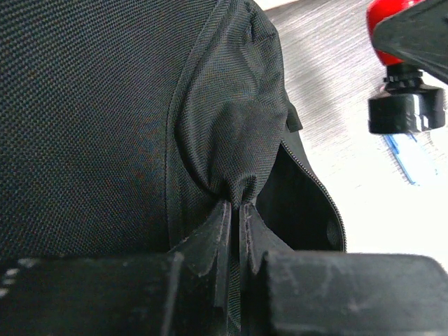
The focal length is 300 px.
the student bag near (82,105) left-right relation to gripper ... left
